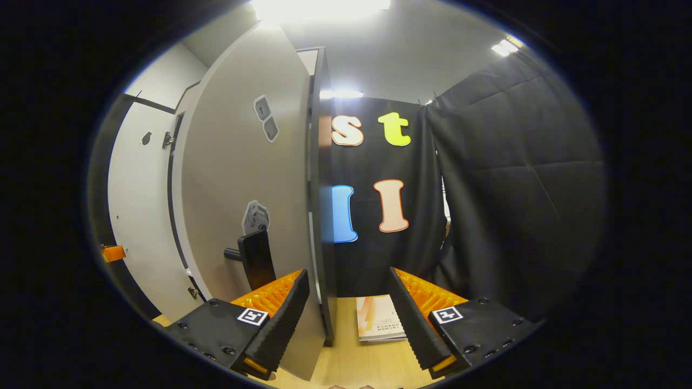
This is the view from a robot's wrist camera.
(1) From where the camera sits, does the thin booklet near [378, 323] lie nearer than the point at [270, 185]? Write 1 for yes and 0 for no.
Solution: 0
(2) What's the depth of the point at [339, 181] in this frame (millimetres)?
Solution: around 883 millimetres
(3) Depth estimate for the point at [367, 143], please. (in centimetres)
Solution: around 93.1 centimetres
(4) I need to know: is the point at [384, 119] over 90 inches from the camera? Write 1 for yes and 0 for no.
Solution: 0
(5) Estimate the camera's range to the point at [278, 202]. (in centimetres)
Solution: around 22.0 centimetres
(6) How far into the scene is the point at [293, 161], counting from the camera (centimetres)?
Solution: around 26.5 centimetres
